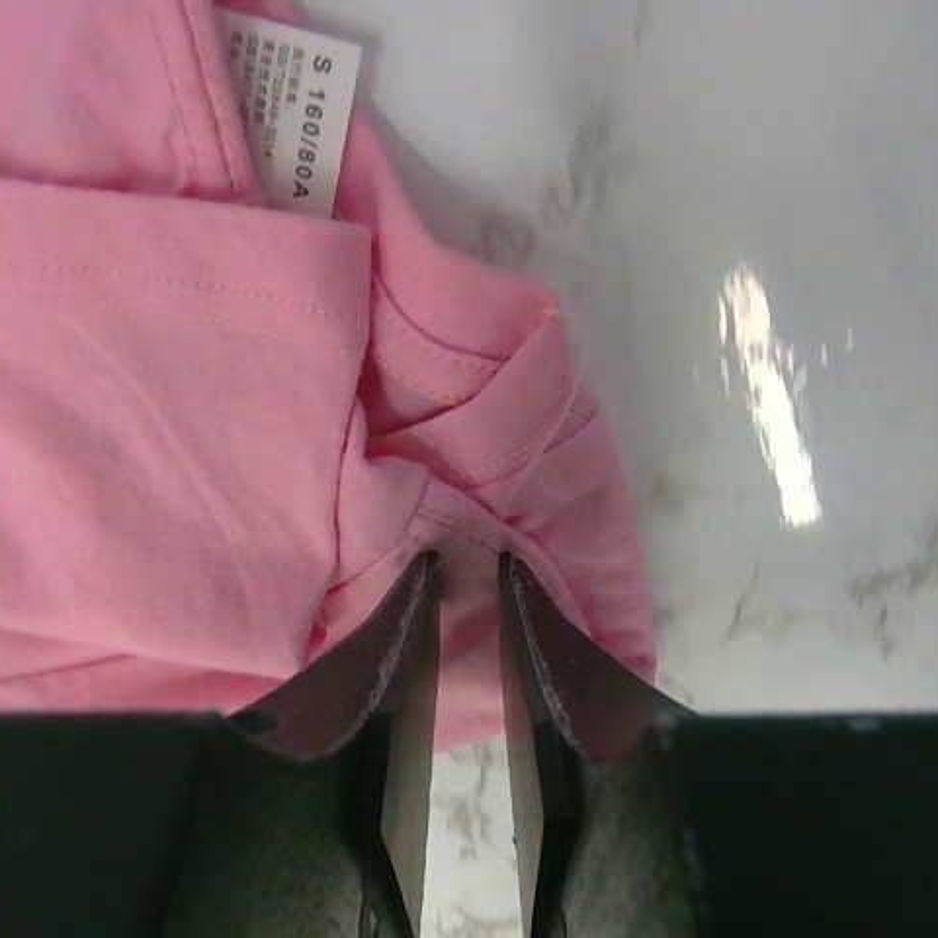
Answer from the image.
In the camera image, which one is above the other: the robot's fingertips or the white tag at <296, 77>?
The white tag at <296, 77>

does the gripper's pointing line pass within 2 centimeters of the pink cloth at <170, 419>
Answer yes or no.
No

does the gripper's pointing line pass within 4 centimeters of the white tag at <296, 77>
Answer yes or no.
No

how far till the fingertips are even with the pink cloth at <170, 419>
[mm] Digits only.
21

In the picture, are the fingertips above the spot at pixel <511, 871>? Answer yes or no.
Yes

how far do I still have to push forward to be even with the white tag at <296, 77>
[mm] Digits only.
52

